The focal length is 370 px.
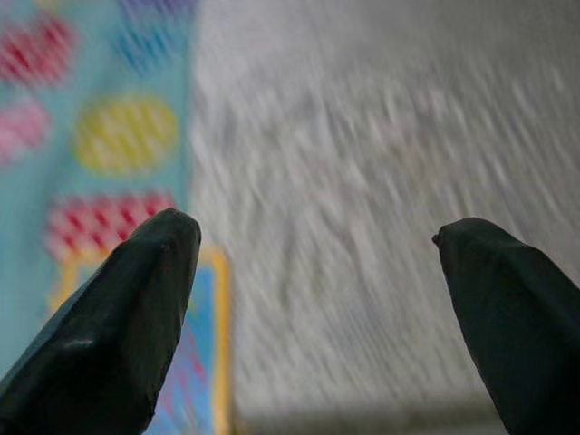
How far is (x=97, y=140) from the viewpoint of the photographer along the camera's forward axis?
457 millimetres

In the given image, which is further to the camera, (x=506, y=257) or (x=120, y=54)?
(x=120, y=54)

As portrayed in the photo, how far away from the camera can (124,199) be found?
1.367ft

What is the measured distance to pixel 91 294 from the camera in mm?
62

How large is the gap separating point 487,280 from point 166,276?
6.7cm

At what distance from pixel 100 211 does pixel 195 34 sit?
349mm

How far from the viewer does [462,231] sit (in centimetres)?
9.2

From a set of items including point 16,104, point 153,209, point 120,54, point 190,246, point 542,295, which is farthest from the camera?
point 120,54

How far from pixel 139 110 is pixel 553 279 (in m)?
0.514

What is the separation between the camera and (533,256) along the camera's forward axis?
7.4 cm

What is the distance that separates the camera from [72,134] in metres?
0.457

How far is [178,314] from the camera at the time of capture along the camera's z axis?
87 mm

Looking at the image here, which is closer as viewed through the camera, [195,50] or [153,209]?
[153,209]

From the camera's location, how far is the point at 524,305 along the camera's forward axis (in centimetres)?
6.7

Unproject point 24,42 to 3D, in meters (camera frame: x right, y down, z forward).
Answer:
(-0.386, -0.249, 0.535)

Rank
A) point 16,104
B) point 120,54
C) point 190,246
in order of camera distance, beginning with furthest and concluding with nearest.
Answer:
1. point 120,54
2. point 16,104
3. point 190,246

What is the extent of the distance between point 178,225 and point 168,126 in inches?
17.09

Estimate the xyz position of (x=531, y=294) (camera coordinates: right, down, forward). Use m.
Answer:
(0.042, 0.014, 0.066)

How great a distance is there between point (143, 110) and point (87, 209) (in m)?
0.162

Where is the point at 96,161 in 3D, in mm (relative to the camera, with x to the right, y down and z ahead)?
(-232, -63, 440)

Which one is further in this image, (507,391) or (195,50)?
(195,50)

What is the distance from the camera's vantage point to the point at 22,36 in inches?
21.29
